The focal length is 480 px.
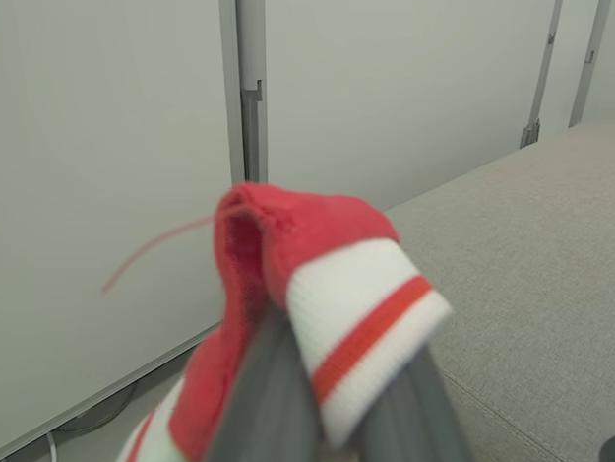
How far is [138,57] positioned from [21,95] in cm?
13.9

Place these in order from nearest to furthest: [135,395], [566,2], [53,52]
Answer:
[53,52]
[135,395]
[566,2]

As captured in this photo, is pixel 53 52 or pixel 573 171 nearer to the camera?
pixel 53 52

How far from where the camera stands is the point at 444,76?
105.2 cm

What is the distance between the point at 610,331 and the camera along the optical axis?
0.443 meters

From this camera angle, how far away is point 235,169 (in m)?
0.777

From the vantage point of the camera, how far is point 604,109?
1334 mm

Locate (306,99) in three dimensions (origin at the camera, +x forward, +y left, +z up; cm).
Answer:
(81.3, 0.1, 22.8)

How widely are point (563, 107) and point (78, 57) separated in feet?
4.579

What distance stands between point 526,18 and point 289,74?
81.2 cm

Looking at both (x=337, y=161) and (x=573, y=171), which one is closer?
(x=573, y=171)

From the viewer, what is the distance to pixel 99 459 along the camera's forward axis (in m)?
0.766

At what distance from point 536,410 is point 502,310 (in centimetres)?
10.7

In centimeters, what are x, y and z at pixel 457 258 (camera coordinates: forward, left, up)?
(55.8, -17.6, -3.2)

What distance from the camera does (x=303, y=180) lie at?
35.16 inches

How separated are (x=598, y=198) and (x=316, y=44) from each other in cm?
50.0

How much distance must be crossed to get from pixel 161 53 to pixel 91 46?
0.290 feet

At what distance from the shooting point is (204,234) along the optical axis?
77.3cm

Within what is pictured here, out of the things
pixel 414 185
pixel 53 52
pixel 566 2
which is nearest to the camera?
pixel 53 52

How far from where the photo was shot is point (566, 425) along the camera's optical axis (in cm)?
38.5

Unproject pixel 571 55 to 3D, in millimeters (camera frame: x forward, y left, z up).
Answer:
(1329, -791, 524)

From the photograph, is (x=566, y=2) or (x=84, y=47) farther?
(x=566, y=2)

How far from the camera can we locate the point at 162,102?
649 mm
